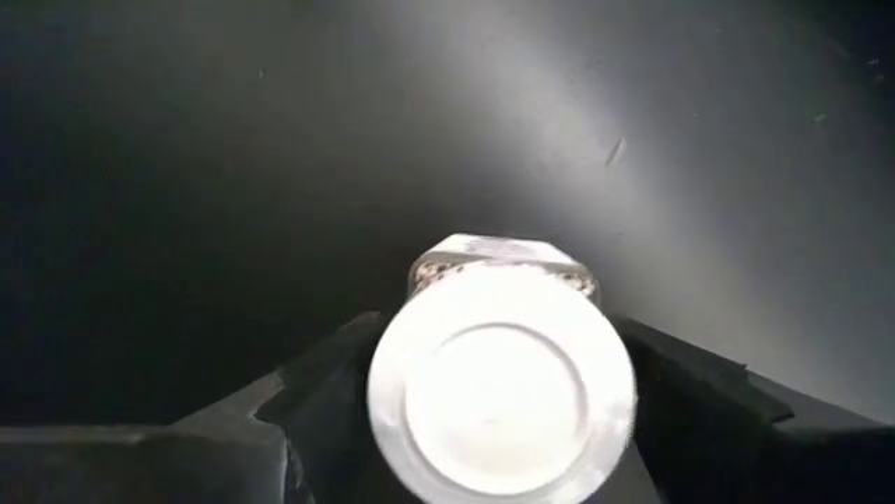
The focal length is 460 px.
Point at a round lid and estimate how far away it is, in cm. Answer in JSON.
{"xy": [501, 398], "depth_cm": 8.6}
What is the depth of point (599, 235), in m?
0.18
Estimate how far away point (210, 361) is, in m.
0.21
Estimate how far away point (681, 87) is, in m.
0.17
